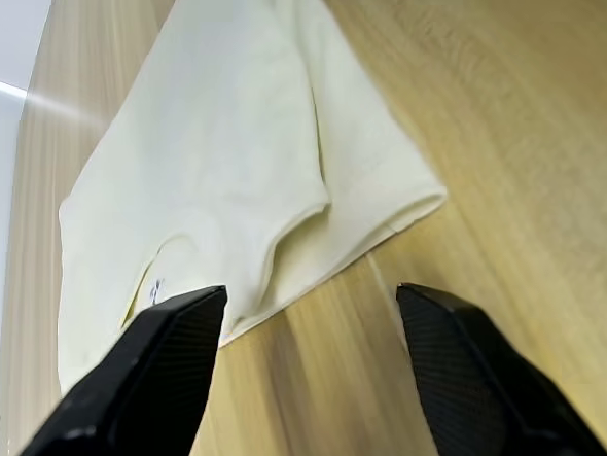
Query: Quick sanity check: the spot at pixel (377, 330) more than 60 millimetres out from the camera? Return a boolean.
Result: True
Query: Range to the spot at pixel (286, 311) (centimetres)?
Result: Around 13.1 centimetres.
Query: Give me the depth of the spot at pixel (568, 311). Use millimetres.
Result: Around 79 millimetres.
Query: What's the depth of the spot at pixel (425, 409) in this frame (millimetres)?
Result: It's about 76 millimetres away.
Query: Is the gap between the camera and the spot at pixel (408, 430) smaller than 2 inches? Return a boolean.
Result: False
